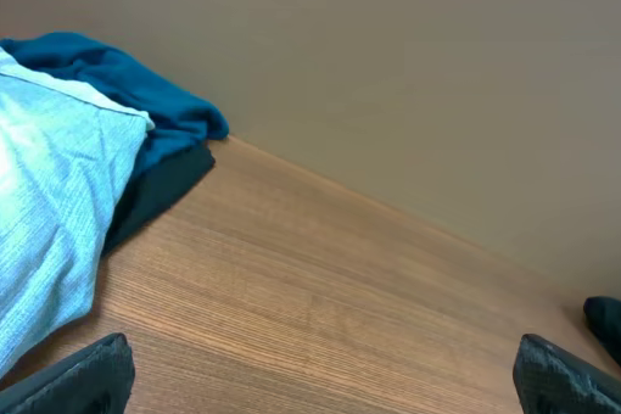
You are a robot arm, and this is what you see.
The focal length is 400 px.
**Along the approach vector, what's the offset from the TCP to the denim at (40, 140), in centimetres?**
roughly 23 centimetres

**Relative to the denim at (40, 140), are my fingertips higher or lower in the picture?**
lower

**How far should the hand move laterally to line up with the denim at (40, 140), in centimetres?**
22 centimetres to the left

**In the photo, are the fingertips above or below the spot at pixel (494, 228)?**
below

